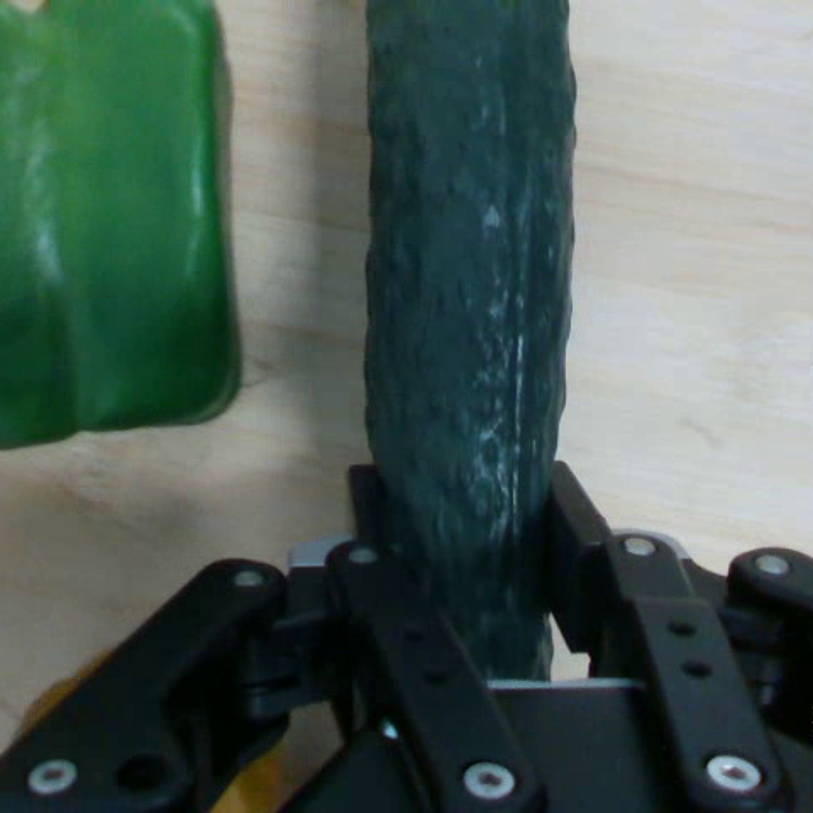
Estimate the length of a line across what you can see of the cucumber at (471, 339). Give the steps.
True size: about 3.4 cm
Edges: (366, 339), (566, 340)
Size in pixels = sqrt((566 - 366)^2 + (340 - 339)^2) = 200 px
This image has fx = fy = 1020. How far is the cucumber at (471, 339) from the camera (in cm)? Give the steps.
Distance from the camera = focal length * true size / size in pixels = 1020 * 3.4 / 200 = 17.3 cm
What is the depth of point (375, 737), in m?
0.109
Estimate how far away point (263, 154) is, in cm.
23.4
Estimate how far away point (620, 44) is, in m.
0.235
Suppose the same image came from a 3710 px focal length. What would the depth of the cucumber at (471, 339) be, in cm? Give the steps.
Distance from the camera = focal length * true size / size in pixels = 3710 * 3.4 / 200 = 63.1 cm
